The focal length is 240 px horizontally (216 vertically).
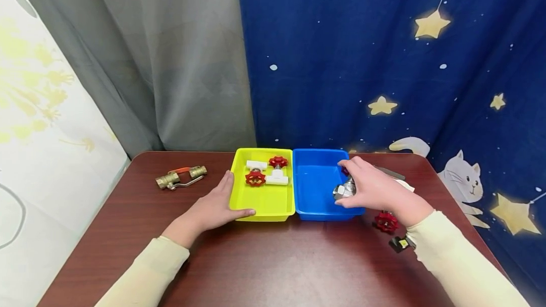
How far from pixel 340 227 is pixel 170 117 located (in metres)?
0.616

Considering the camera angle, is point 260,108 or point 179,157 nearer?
point 260,108

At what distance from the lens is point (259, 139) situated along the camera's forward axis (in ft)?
2.577

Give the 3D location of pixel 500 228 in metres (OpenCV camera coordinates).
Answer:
(0.538, 0.198, 0.533)

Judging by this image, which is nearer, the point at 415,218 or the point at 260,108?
the point at 415,218

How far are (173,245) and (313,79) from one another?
52.2cm

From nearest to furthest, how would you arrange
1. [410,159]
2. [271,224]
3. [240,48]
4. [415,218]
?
[415,218], [240,48], [271,224], [410,159]

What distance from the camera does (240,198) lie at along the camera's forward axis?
0.682 metres

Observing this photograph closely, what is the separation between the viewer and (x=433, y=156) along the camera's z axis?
79.7 cm

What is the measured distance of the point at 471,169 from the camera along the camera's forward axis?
0.599m

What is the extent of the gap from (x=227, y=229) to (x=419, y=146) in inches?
26.82

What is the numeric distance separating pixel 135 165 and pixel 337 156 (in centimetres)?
63.0

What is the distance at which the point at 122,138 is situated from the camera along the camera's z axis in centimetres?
76.3

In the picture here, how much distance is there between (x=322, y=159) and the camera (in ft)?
2.423

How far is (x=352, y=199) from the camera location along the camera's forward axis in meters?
0.493

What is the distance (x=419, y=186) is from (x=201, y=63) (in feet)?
2.399

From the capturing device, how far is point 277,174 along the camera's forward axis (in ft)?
2.322

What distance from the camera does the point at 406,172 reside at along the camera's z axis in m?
0.749

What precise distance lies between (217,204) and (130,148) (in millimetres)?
423

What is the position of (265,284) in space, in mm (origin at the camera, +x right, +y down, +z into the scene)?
(-15, 308, 517)

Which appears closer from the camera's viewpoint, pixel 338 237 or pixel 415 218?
pixel 415 218

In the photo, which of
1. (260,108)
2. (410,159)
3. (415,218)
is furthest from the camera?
(410,159)

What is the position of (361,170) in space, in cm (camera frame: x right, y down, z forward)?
(18.7, 4.1, 49.3)
